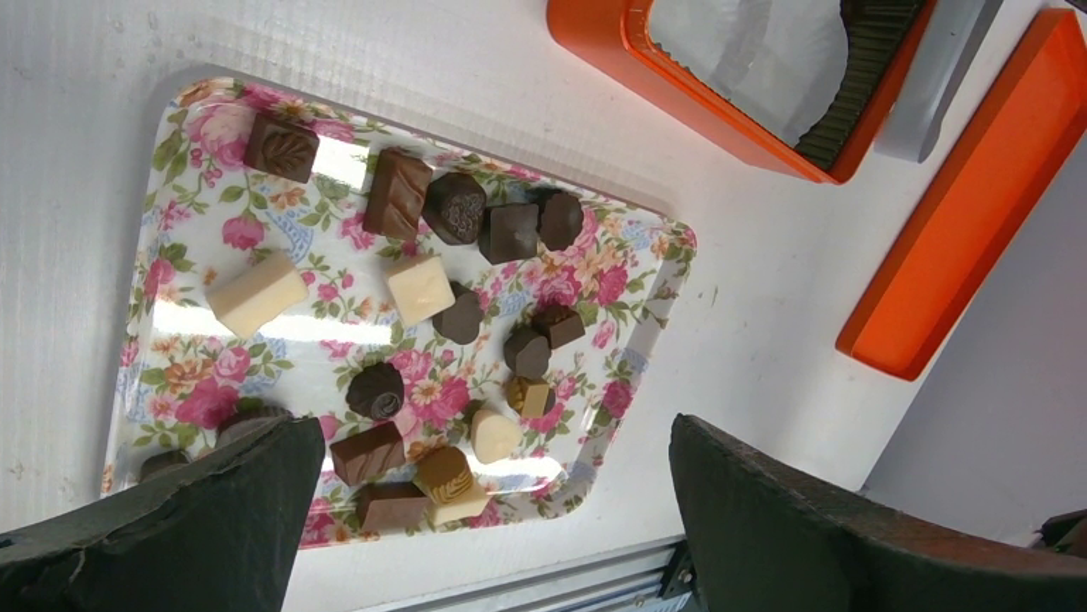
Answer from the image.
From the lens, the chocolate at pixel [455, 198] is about 0.274m away.
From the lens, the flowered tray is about 0.239m away.
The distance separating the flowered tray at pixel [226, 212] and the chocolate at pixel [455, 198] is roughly 0.095m.
